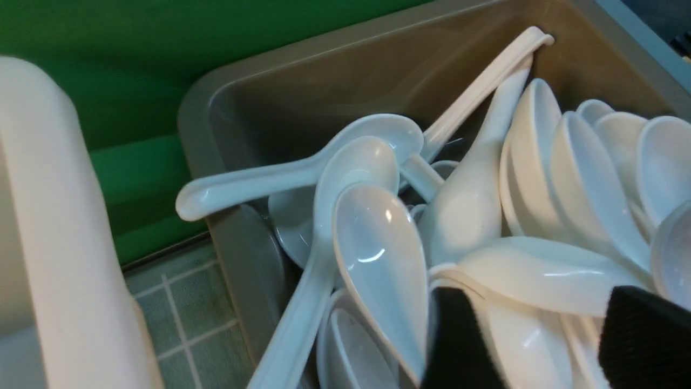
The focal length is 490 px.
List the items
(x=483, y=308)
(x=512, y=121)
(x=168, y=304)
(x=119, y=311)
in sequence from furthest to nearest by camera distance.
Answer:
(x=168, y=304)
(x=512, y=121)
(x=483, y=308)
(x=119, y=311)

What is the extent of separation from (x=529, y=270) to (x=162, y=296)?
197 millimetres

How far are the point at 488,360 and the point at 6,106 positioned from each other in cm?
14.4

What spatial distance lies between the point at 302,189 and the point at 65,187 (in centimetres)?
10.7

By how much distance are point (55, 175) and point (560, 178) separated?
17.6 centimetres

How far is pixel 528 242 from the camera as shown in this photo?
0.592ft

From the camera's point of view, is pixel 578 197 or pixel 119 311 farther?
pixel 578 197

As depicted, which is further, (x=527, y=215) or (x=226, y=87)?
(x=226, y=87)

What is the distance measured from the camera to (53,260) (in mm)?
123

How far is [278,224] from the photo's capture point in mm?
222

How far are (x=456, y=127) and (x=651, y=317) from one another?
15.3 centimetres

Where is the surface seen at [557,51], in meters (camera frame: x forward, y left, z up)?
(0.259, -0.111, 0.079)

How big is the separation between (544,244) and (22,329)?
0.840 ft

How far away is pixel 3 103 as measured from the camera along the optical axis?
0.459ft

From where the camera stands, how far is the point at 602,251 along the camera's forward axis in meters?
0.176

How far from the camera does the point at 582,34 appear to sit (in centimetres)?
24.3

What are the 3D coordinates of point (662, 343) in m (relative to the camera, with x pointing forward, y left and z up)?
(0.094, -0.061, -0.028)

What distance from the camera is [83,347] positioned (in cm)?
11.7

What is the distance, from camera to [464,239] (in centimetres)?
19.2

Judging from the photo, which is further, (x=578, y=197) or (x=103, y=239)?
(x=578, y=197)

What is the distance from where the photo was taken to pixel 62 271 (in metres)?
0.124

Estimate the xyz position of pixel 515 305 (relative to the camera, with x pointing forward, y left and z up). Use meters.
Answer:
(0.179, -0.061, -0.038)

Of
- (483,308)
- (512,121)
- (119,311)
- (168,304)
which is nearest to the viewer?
(119,311)
